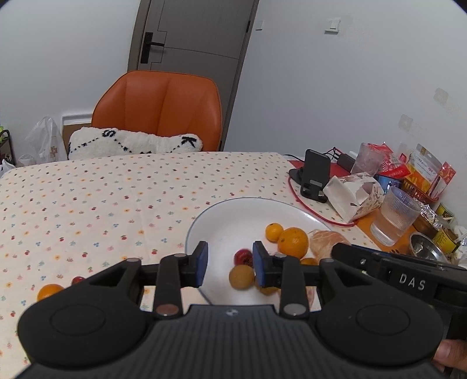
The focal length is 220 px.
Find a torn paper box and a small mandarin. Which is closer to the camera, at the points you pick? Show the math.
Torn paper box: pixel (353, 194), depth ≈ 36.4 cm
Small mandarin: pixel (273, 232), depth ≈ 28.7 cm
Depths: 28.7 < 36.4
Closer: small mandarin
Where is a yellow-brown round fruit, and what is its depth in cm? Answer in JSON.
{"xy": [241, 276], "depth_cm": 21.4}
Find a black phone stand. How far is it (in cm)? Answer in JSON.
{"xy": [314, 175], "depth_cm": 44.8}
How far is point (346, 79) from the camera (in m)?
0.83
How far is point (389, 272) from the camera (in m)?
0.12
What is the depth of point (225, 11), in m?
1.22
